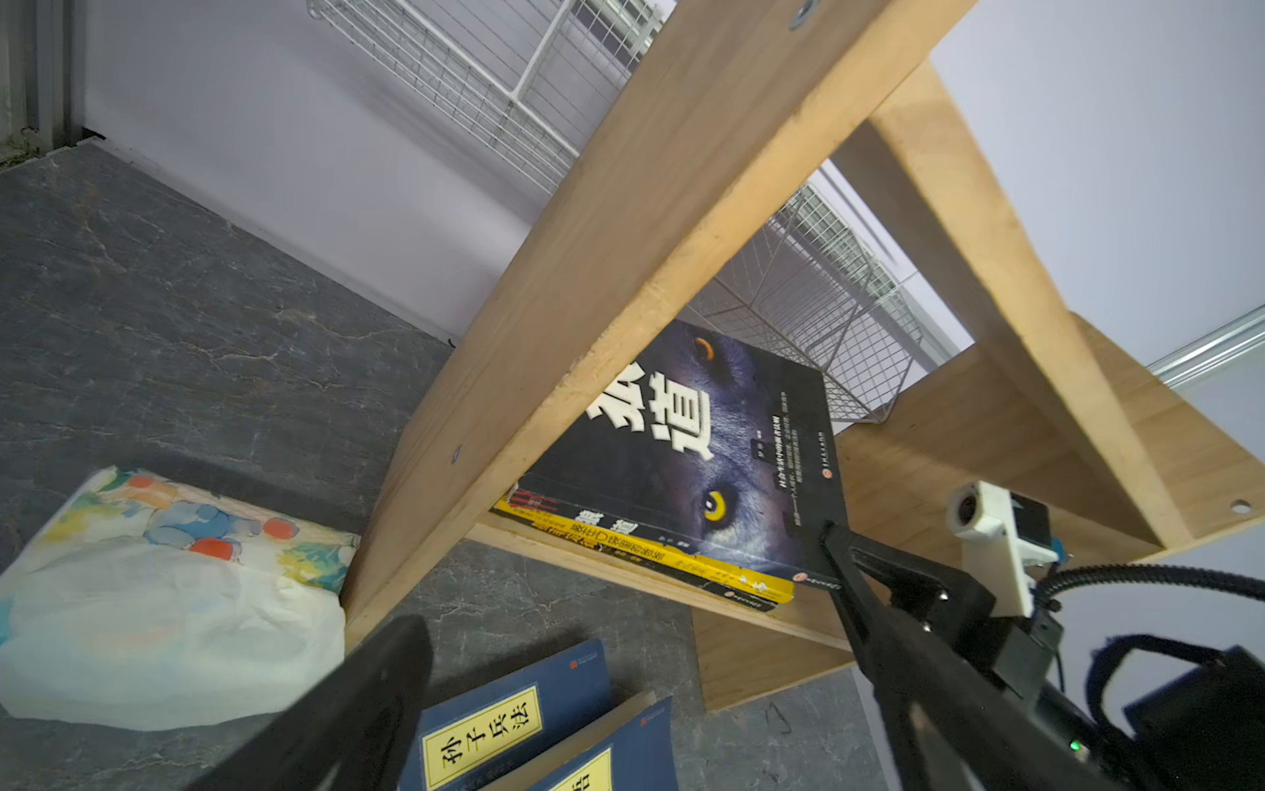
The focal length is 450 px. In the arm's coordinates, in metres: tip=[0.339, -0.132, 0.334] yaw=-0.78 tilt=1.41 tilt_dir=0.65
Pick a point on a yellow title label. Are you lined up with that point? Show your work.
Yellow title label: pixel (494, 729)
Where the gripper would land if lowered vertically: below the image
Offset right in the image ≈ 0.111 m
Offset up in the image ≈ 0.072 m
Image right, in the arm's axes = (cos(yaw), sin(yaw)) = (cos(-0.78), sin(-0.78)) = (0.711, -0.703)
Image up, in the arm's axes = (-sin(yaw), cos(yaw)) = (0.703, 0.711)
Move = offset right × image right + offset up × image up = 0.111 × (0.711, -0.703) + 0.072 × (0.703, 0.711) = (0.130, -0.027) m
Goal = tip + move = (0.339, -0.132) + (0.130, -0.027) = (0.469, -0.159) m
Distance to move = √(0.130² + (-0.027)²) = 0.133 m
Lined up (within 0.02 m)? 0.133 ≥ 0.02, so no
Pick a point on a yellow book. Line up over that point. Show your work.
Yellow book: pixel (775, 588)
Where the gripper would land if lowered vertically: below the image
Offset right in the image ≈ 0.177 m
Offset up in the image ≈ 0.104 m
Image right, in the arm's axes = (cos(yaw), sin(yaw)) = (cos(-0.78), sin(-0.78)) = (0.711, -0.703)
Image up, in the arm's axes = (-sin(yaw), cos(yaw)) = (0.703, 0.711)
Move = offset right × image right + offset up × image up = 0.177 × (0.711, -0.703) + 0.104 × (0.703, 0.711) = (0.199, -0.050) m
Goal = tip + move = (0.339, -0.132) + (0.199, -0.050) = (0.538, -0.182) m
Distance to move = √(0.199² + (-0.050)²) = 0.205 m
Lined up already (within 0.02 m)? 0.205 ≥ 0.02, so no
